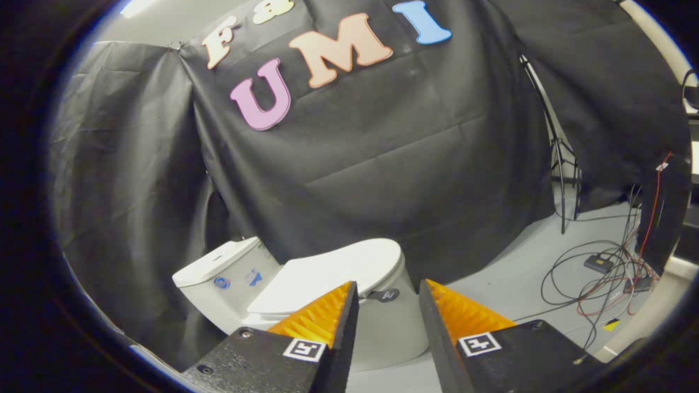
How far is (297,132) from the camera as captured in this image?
83.9 centimetres

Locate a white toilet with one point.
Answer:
(385,332)

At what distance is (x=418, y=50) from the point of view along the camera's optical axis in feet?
2.16

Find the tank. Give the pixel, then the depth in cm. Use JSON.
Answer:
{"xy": [223, 279], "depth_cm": 48.0}

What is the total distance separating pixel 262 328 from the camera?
400 mm

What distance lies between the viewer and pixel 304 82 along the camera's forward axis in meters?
0.79

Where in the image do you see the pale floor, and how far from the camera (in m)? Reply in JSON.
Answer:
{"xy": [518, 283], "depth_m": 0.621}

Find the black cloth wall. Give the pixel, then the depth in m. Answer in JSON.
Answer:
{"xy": [391, 157], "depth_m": 0.777}

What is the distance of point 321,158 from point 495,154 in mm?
658

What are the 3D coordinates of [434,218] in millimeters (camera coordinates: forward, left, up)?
(810, -319, -100)

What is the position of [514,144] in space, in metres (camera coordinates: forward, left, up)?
(0.679, -0.626, 0.227)

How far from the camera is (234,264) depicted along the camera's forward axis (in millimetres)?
542

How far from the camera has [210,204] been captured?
0.80 m

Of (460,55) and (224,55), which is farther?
(224,55)

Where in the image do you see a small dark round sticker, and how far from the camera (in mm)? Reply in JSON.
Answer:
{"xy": [385, 293], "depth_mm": 327}

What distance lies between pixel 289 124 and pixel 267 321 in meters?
0.78

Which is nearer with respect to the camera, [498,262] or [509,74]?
[509,74]

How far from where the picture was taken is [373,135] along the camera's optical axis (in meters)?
0.78

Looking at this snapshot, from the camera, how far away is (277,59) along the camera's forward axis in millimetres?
785

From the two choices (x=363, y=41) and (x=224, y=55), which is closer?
(x=363, y=41)

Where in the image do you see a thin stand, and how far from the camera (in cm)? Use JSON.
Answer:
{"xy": [560, 170], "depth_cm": 69.3}

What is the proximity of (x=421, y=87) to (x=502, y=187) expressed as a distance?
0.54 meters

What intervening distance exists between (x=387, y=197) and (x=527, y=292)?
682mm
